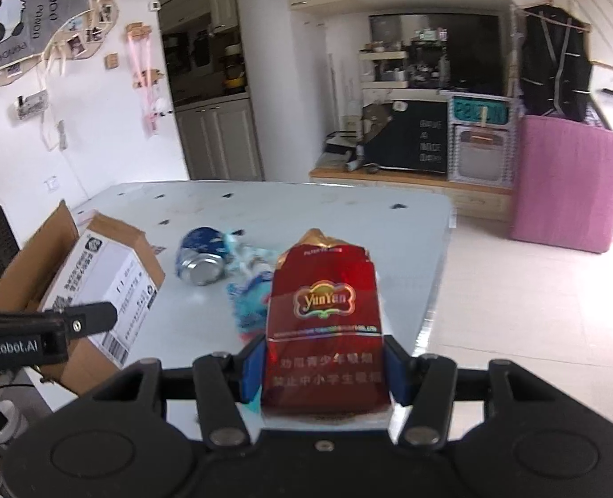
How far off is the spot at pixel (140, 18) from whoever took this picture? approximately 3.4 ft
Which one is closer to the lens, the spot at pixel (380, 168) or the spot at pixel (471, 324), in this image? the spot at pixel (471, 324)
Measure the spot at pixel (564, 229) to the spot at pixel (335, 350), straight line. approximately 6.8 ft
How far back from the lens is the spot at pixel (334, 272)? approximately 0.4 ft
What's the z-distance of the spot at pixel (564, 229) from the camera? approximately 5.0 ft
